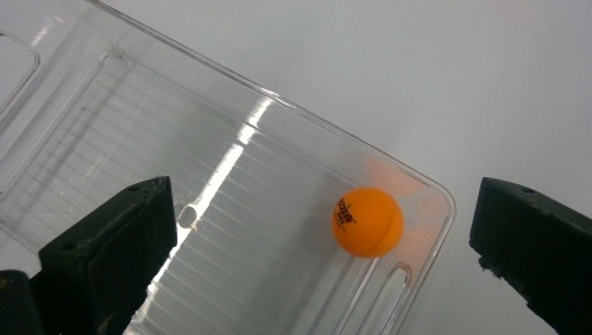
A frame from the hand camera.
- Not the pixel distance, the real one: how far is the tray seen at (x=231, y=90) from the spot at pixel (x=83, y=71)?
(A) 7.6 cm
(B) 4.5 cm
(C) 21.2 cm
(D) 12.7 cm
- (D) 12.7 cm
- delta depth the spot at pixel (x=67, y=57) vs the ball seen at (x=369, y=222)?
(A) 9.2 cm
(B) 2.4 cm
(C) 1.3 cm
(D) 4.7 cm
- (A) 9.2 cm
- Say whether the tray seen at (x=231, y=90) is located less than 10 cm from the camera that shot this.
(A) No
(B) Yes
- (A) No
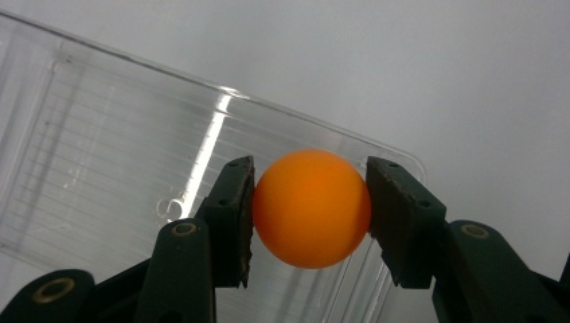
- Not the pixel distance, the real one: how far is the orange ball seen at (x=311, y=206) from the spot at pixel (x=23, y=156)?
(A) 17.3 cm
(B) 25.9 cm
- (B) 25.9 cm
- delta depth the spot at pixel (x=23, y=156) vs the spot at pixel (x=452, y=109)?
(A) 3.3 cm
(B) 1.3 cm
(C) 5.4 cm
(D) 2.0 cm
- (A) 3.3 cm
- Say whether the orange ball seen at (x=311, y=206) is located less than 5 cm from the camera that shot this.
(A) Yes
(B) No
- (B) No
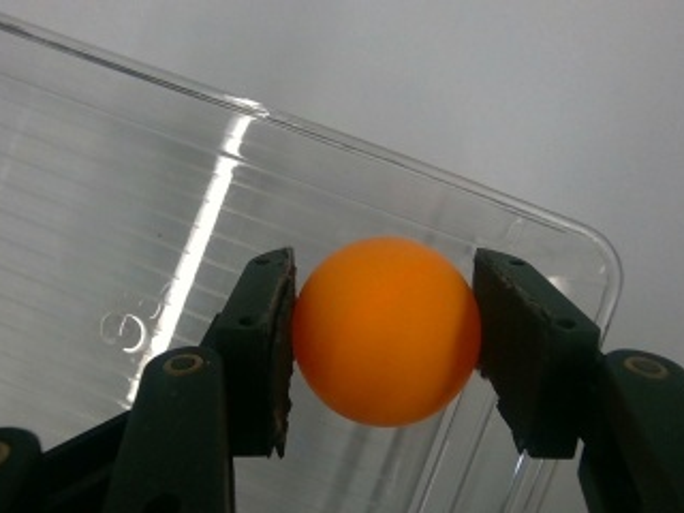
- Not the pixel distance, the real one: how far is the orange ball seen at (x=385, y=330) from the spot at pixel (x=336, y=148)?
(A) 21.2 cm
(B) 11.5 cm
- (B) 11.5 cm
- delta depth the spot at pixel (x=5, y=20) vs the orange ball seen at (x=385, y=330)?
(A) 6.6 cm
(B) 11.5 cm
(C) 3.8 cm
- (B) 11.5 cm
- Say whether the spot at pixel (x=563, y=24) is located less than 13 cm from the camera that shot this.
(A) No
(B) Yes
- (A) No
